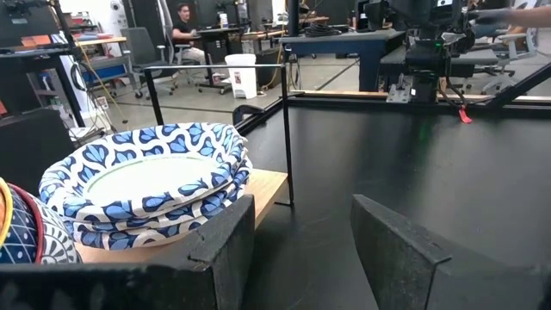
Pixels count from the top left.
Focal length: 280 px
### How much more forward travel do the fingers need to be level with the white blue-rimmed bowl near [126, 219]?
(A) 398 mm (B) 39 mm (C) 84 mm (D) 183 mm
(C) 84 mm

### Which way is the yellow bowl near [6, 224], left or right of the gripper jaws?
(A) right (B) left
(B) left

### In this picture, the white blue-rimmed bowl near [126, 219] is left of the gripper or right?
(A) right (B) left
(B) left

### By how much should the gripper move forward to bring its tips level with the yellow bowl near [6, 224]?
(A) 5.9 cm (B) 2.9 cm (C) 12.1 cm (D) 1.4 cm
(D) 1.4 cm

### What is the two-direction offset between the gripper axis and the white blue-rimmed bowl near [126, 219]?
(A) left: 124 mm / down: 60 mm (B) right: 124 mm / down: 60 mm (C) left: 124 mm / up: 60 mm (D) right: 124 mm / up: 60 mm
(A) left: 124 mm / down: 60 mm

